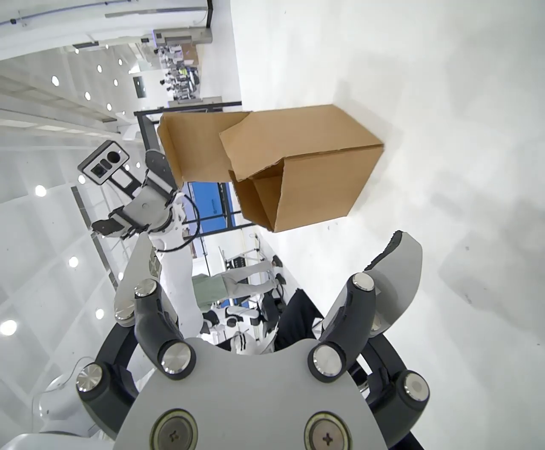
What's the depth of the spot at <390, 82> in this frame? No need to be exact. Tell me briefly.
I'd estimate 13 cm.
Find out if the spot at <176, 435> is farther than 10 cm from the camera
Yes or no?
No.
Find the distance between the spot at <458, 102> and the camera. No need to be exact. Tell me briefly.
I'd estimate 9 cm.
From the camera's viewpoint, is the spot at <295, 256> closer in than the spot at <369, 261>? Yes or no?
No.
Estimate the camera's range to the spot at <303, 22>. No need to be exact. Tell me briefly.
The spot at <303, 22> sits about 20 cm away.
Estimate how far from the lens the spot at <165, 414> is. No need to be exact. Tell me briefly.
Estimated at 5 cm.
